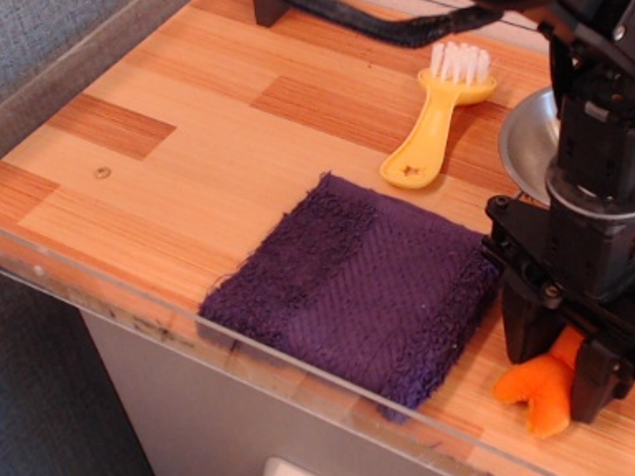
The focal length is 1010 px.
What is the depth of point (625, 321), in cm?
35.2
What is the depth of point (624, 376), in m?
0.371
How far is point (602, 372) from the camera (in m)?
0.364
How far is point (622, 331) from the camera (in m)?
0.363
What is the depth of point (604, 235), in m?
0.337
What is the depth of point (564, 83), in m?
0.329
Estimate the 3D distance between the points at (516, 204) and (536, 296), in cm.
3.7
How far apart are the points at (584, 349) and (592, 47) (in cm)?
14.3
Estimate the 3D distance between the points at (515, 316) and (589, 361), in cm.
4.0
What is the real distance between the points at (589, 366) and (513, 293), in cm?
4.2
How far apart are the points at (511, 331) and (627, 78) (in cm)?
15.3
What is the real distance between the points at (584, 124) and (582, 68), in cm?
2.4
